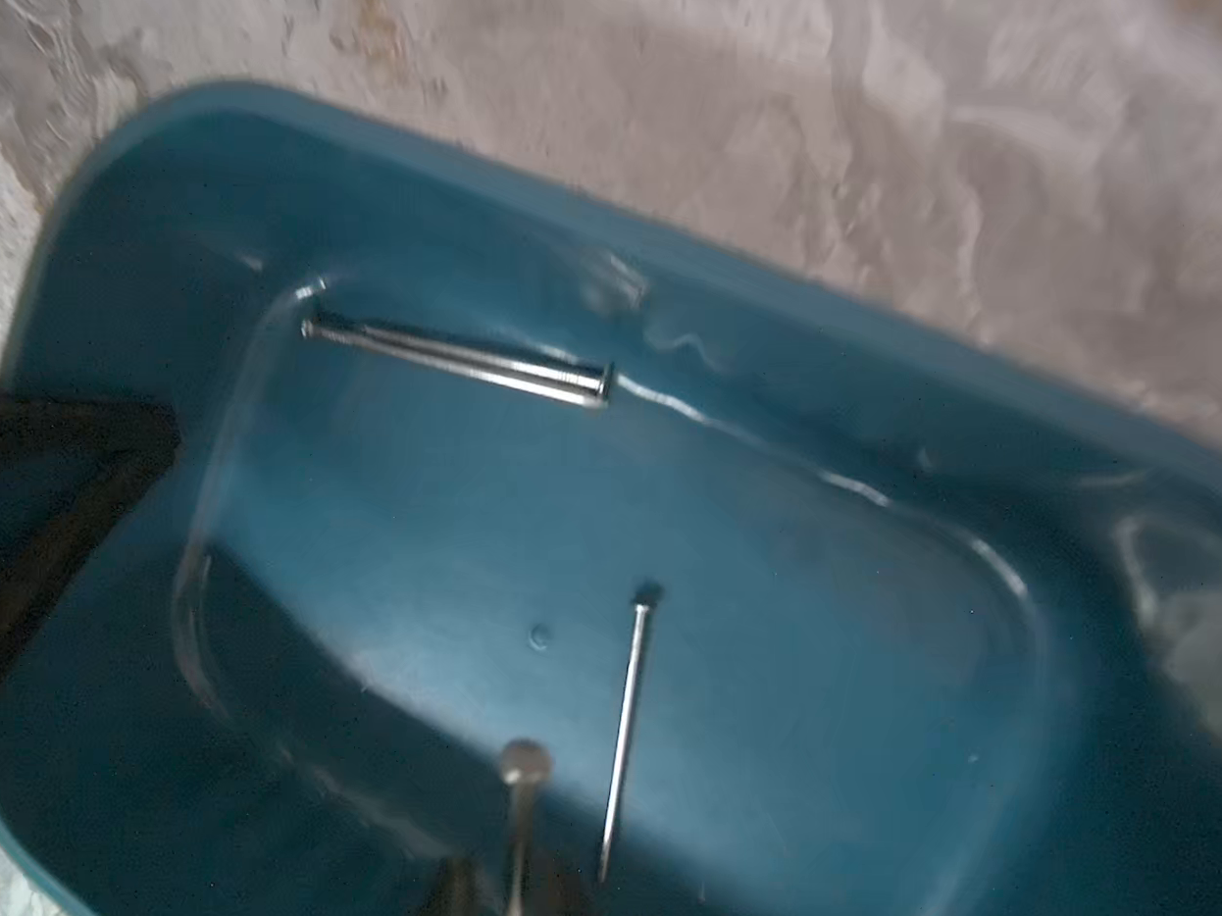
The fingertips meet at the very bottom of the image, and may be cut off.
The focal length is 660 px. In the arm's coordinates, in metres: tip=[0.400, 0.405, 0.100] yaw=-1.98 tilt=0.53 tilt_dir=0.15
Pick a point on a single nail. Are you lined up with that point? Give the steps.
Single nail: pixel (626, 730)
Going straight down, the gripper lands at: (615, 721)
Gap right in the picture ≈ 0.003 m
Gap up in the picture ≈ -0.002 m
Picture right, in the arm's axes = (cos(yaw), sin(yaw)) = (cos(-1.98), sin(-1.98)) = (-0.398, -0.917)
Picture up, in the arm's axes = (-sin(yaw), cos(yaw)) = (0.917, -0.398)
Move = gap right · picture right + gap up · picture up = 0.003 · (-0.398, -0.917) + (-0.002) · (0.917, -0.398) = (-0.003, -0.002) m
New position = tip + move = (0.400, 0.405) + (-0.003, -0.002) = (0.397, 0.403) m
Distance to move = √((-0.003)² + (-0.002)²) = 0.004 m
Lined up (within 0.02 m)? 0.004 < 0.02, so yes
